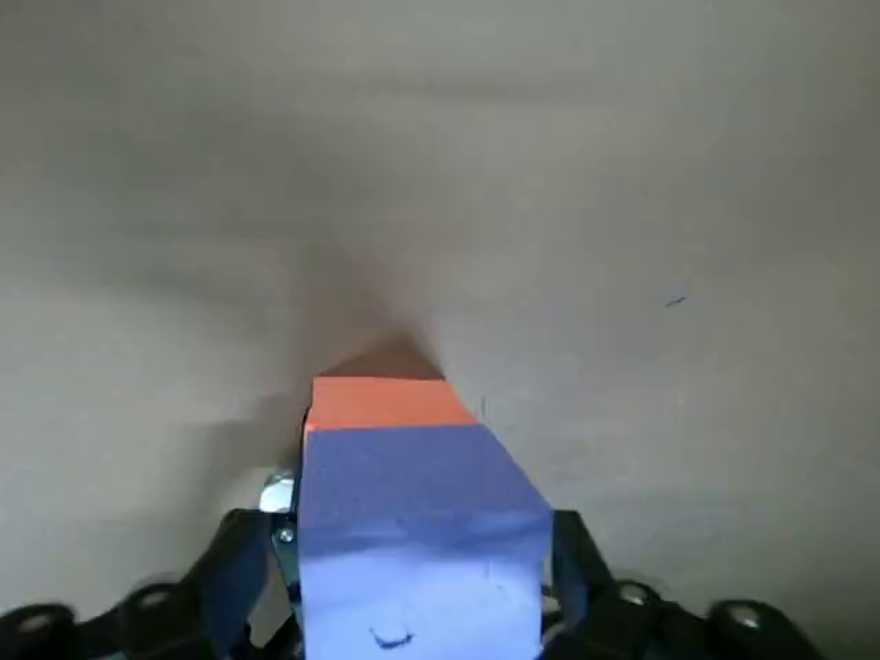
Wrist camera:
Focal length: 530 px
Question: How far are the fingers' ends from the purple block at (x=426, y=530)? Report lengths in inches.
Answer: 1.4

